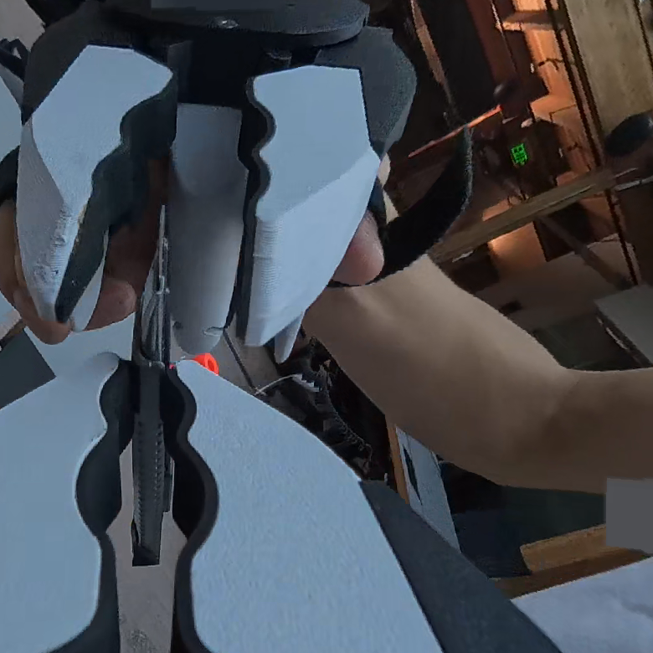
Operator: I need the actual distance from pixel (121, 389) to pixel (480, 439), not the on-screen one.
1. 22.2 centimetres
2. 31.4 centimetres
Robot: 2
Operator: Where along the depth axis is pixel (121, 389), counting from the camera?
1. 11.5 centimetres
2. 19.5 centimetres
Robot: 1
Operator: What's the depth to pixel (480, 439)?
1. 23.2 centimetres
2. 69.9 centimetres
3. 40.3 centimetres
Robot: 3
Operator: is pixel (73, 626) further away than 10 centimetres from cam
1. No
2. Yes
Robot: 1
Operator: How far away from the viewer does pixel (510, 609) sit?
1. 2.1 centimetres
2. 15.6 centimetres
3. 4.1 centimetres
4. 8.0 centimetres
Robot: 4
